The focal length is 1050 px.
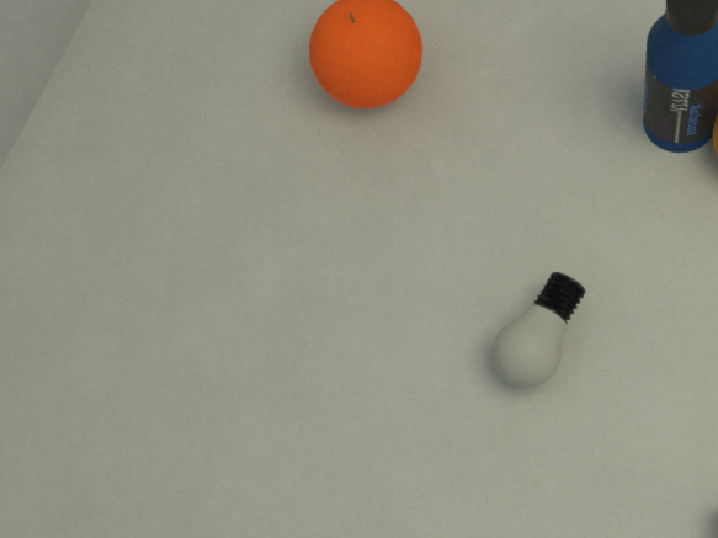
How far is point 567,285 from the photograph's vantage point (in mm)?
663

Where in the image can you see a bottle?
[686,68]

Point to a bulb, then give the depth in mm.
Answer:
(537, 334), 647 mm

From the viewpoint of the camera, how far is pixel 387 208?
74.6 centimetres

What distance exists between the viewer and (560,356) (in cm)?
65.7

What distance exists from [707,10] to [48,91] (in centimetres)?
51.7

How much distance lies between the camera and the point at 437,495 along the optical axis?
0.67m

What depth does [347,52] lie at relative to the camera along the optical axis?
71.6 centimetres

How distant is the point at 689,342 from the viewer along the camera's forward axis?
2.182ft

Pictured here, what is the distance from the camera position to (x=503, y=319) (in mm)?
698

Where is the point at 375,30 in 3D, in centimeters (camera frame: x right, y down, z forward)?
(1.1, -16.2, 71.5)

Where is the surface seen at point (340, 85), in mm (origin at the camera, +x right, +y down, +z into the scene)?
(-13, -127, 730)

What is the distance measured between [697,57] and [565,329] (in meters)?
0.18

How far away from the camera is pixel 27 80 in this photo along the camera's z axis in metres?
0.83

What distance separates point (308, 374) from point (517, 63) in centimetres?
27.2
